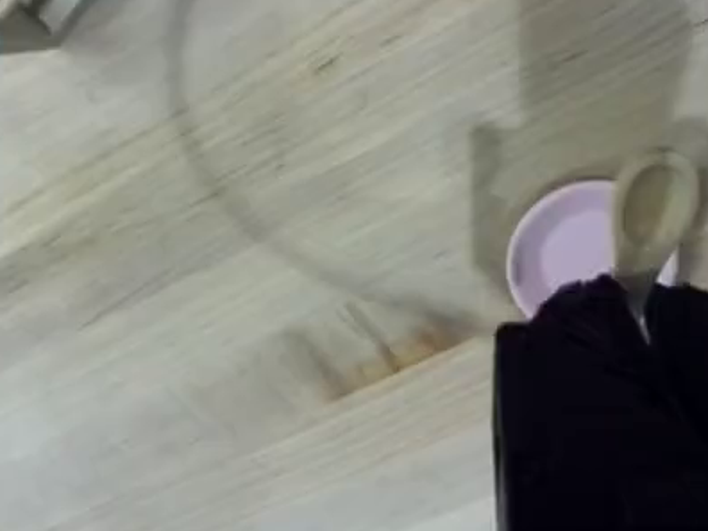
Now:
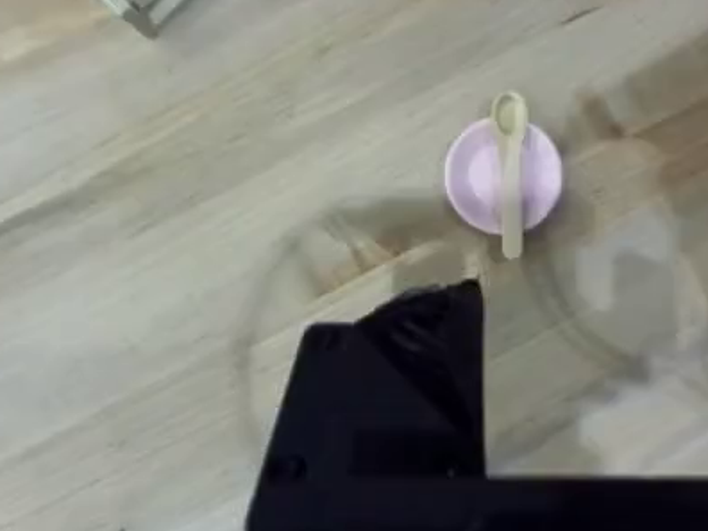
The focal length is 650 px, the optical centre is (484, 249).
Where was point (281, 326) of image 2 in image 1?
[292, 431]
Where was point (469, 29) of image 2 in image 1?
[556, 30]
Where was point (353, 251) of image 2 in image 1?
[380, 345]
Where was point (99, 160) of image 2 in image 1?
[20, 226]
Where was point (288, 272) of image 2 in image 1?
[297, 369]
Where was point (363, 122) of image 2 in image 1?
[390, 177]
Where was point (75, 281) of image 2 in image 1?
[27, 376]
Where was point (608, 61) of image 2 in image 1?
out of view
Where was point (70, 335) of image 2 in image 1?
[35, 435]
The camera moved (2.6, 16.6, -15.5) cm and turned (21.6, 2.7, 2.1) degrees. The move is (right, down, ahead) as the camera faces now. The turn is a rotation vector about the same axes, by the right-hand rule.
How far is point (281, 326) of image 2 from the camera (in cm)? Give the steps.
Match in image 1: (292, 431)
Lens distortion: small
Corrected for the turn = (292, 431) rotated by (-21.6, -2.7, -2.1) degrees = (226, 760)
Disparity in y = 760 - 326 = 434 px
Pixels from centre = 760 - 249 = 511 px
Depth = (focal length × move down - pixels from centre × move ahead) / disparity = (650 × 16.6 - 511 × (-15.5)) / 434 = (10790 - (-7920.5)) / 434 = 18710.5 / 434 = 43.1 cm
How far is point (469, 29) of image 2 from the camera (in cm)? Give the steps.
Match in image 1: (556, 30)
Lens distortion: small
Corrected for the turn = (556, 30) rotated by (-21.6, -2.7, -2.1) degrees = (519, 281)
Disparity in y = 281 - 29 = 252 px
Pixels from centre = 281 - 249 = 32 px
Depth = (focal length × move down - pixels from centre × move ahead) / disparity = (650 × 16.6 - 32 × (-15.5)) / 252 = (10790 - (-496)) / 252 = 11286 / 252 = 44.8 cm
